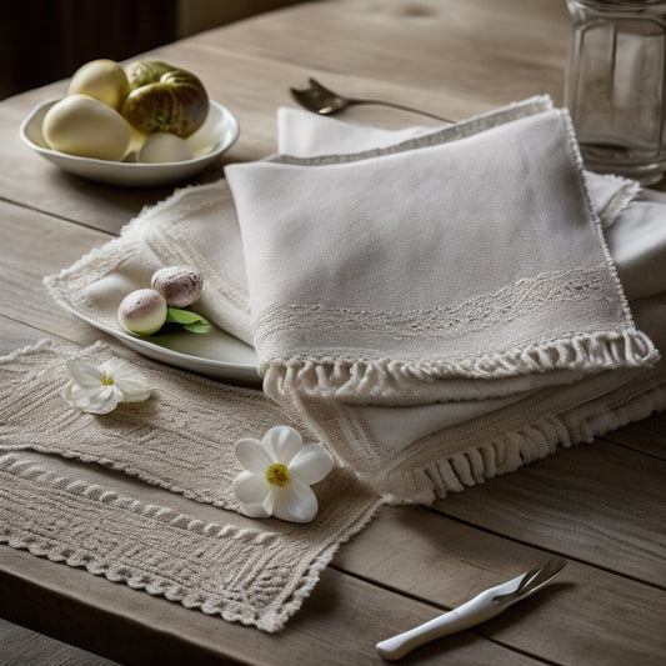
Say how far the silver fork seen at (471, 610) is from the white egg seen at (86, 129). I get 50.5cm.
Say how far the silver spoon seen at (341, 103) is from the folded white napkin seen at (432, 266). I get 41.2cm.
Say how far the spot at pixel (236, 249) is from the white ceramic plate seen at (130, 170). I get 15.5cm.
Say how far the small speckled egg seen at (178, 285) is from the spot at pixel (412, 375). I get 17.4cm.
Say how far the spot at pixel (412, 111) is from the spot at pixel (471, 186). I get 33.5cm.
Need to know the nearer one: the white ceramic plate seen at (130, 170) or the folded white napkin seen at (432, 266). the folded white napkin
